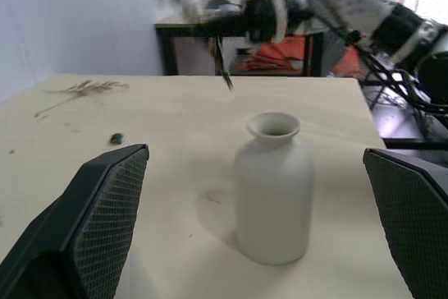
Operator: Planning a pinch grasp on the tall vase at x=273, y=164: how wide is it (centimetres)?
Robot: I'd say 6.5 centimetres.
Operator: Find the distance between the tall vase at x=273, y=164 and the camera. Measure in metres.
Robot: It's roughly 0.260 metres from the lens.
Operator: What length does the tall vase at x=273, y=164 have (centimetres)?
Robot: I make the tall vase at x=273, y=164 about 13.8 centimetres.
